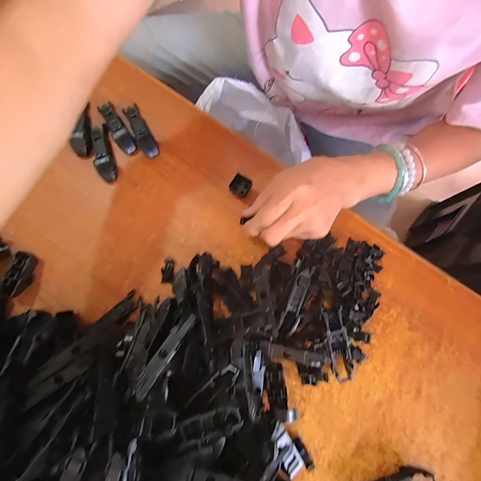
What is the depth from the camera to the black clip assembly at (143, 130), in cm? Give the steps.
Opposite edges: (127, 106), (154, 157)
True span across the view ≈ 6.7 cm
Apparent span = sqrt((154 - 127)^2 + (157 - 106)^2) = 58 px
Focal length ≈ 270 px
Depth = focal length * true span / apparent span = 270 * 6.7 / 58 = 31.2 cm
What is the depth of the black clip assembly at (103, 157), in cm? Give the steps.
Opposite edges: (94, 125), (109, 183)
True span across the view ≈ 6.8 cm
Apparent span = sqrt((109 - 94)^2 + (183 - 125)^2) = 60 px
Depth = focal length * true span / apparent span = 270 * 6.8 / 60 = 30.6 cm
